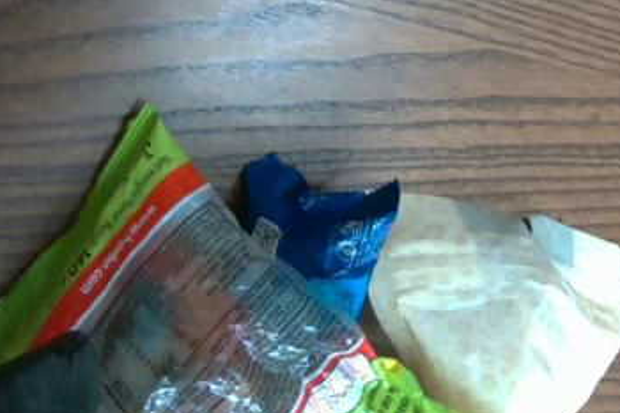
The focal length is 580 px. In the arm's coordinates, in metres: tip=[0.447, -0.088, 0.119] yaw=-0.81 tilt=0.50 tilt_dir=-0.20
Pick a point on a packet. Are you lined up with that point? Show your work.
Packet: pixel (252, 394)
Spot straight below the gripper: (264, 216)
Error right in the picture ≈ -0.012 m
Error up in the picture ≈ -0.043 m
Picture right, in the arm's axes = (cos(yaw), sin(yaw)) = (cos(-0.81), sin(-0.81)) = (0.689, -0.724)
Picture up, in the arm's axes = (-sin(yaw), cos(yaw)) = (0.724, 0.689)
Move = error right × picture right + error up × picture up = -0.012 × (0.689, -0.724) + (-0.043) × (0.724, 0.689) = (-0.039, -0.021) m
Target = tip + move = (0.447, -0.088) + (-0.039, -0.021) = (0.408, -0.109) m
Length of the move = √((-0.039)² + (-0.021)²) = 0.044 m
Lined up (within 0.02 m)? 0.044 ≥ 0.02, so no
